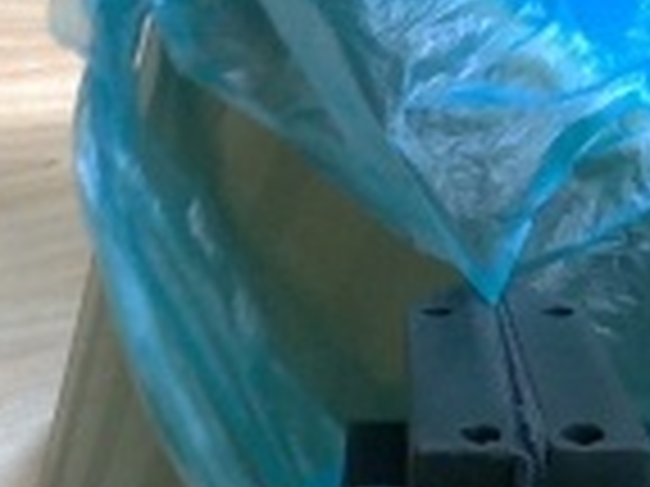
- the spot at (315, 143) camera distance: 140 mm
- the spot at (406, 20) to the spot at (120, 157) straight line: 63 mm
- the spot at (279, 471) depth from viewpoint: 149 mm
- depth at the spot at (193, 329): 162 mm
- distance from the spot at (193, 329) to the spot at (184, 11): 49 mm
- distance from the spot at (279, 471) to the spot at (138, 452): 69 mm
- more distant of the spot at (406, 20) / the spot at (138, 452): The spot at (138, 452)
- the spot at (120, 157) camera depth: 174 mm
